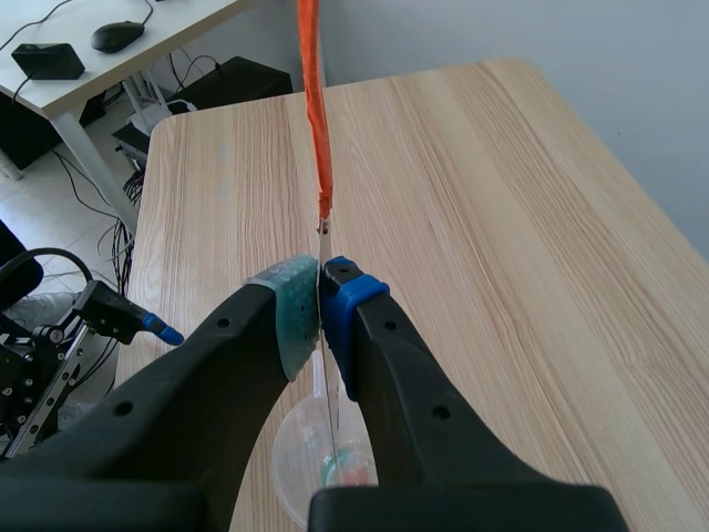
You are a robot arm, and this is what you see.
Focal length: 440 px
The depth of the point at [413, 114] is 63cm.
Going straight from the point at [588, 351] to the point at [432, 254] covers 18cm.
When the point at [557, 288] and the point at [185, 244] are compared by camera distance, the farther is the point at [185, 244].
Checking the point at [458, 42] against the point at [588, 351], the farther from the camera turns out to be the point at [458, 42].
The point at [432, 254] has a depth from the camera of 48cm.
